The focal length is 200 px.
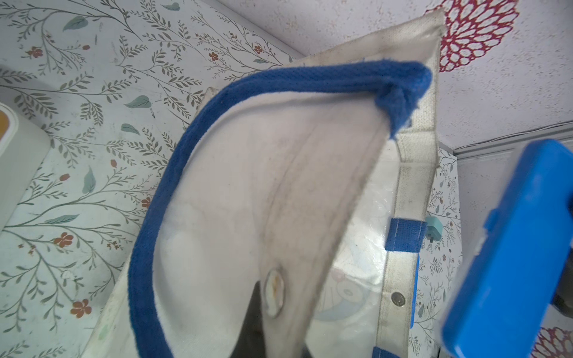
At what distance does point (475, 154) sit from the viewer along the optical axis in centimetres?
66.9

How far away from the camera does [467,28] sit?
356 mm

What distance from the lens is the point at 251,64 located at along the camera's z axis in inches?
14.35

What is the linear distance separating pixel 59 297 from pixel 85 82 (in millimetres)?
245

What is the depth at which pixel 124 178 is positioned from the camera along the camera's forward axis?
0.860ft

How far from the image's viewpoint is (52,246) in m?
0.225

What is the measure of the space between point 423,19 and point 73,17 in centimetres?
39.4

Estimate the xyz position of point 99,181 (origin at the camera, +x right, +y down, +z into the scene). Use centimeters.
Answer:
(-21.7, 0.5, 25.1)

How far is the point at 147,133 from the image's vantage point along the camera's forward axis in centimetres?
28.0

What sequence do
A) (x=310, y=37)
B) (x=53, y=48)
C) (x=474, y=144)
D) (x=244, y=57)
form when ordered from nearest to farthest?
(x=53, y=48), (x=244, y=57), (x=310, y=37), (x=474, y=144)

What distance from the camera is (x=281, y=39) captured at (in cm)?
42.4

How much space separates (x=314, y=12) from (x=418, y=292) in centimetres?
61.6

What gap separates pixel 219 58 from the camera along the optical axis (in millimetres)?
341

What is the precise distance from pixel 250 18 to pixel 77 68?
0.297 m

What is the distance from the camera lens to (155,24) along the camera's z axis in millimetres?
304

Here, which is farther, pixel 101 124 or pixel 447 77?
pixel 447 77

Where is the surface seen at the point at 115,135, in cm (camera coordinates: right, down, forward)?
(-20.8, -5.2, 26.4)

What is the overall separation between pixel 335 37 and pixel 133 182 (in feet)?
1.444

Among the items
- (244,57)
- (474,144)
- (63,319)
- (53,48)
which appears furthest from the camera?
(474,144)

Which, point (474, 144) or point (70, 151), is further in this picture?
point (474, 144)

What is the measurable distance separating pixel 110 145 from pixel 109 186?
0.050 m

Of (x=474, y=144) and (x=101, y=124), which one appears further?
(x=474, y=144)

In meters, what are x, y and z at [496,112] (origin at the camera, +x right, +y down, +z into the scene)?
(0.584, -0.159, 0.520)
